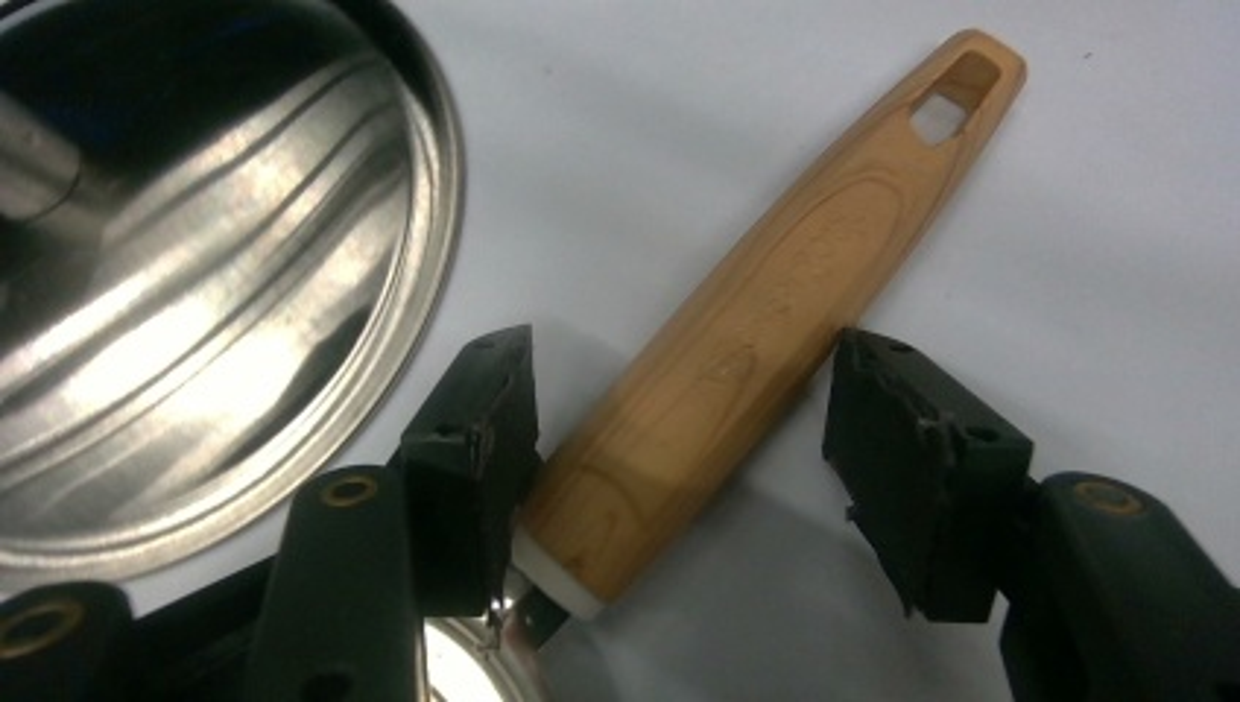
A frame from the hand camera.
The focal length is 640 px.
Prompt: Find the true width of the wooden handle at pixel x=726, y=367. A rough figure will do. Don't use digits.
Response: Two centimetres

